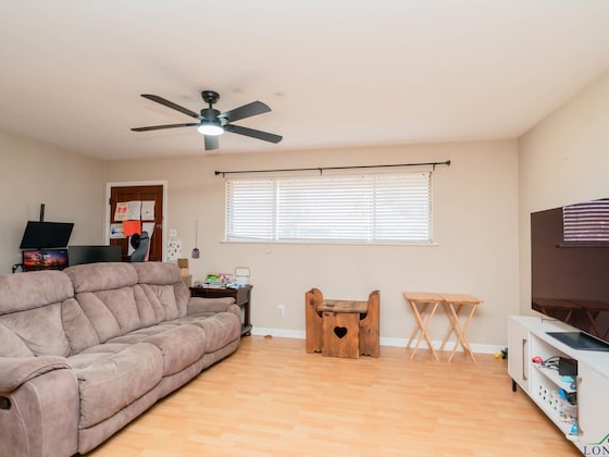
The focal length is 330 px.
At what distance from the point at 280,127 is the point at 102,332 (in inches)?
100

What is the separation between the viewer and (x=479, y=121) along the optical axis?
10.8 feet

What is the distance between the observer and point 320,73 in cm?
240

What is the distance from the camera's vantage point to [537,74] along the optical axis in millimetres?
2355

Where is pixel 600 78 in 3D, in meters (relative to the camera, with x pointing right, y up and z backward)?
(2.12, 1.07, -2.35)

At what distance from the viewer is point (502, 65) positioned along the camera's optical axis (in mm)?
2251

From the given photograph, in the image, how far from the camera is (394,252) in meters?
4.11

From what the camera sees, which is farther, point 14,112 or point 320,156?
point 320,156

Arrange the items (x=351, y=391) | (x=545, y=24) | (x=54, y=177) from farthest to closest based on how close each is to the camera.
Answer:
(x=54, y=177) → (x=351, y=391) → (x=545, y=24)

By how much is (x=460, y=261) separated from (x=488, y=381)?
4.44 feet

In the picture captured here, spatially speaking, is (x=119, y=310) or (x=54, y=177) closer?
(x=119, y=310)

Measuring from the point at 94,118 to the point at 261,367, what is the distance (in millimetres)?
2991

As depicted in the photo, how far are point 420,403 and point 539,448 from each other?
806 mm

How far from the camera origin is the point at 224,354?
3485mm

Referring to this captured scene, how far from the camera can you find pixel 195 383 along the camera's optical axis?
2997mm

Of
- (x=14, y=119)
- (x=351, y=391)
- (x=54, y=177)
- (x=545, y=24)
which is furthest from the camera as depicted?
(x=54, y=177)

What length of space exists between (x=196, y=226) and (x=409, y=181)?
2.97 metres

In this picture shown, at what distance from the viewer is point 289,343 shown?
414 centimetres

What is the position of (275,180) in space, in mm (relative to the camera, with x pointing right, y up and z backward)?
(-387, 655, -4512)

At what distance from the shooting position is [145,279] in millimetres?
3615

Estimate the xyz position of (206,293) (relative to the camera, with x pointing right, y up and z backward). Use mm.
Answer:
(-1256, -826, -4278)

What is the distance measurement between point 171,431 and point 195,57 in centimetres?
251

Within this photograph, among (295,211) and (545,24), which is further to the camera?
(295,211)
